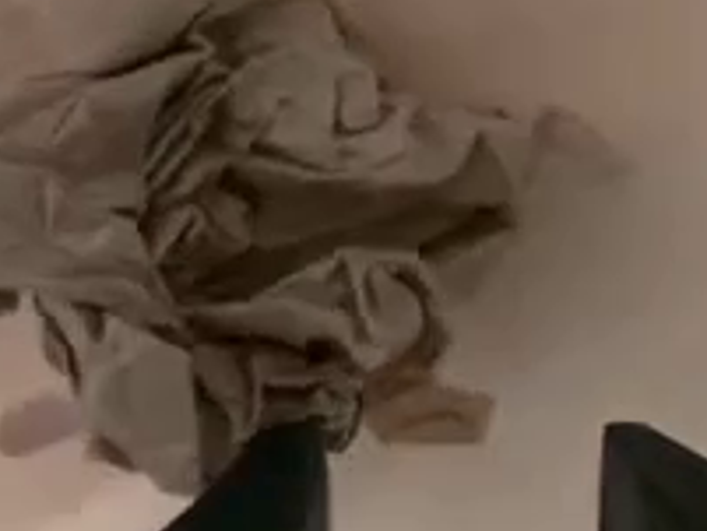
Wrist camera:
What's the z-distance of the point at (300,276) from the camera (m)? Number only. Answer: 0.113
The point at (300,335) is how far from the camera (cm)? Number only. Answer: 11.3
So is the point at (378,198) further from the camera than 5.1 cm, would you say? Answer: yes
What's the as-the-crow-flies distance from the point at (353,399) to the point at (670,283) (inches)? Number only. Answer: 1.5
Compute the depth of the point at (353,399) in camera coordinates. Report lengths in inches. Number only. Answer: 4.6
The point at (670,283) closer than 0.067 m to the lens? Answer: no
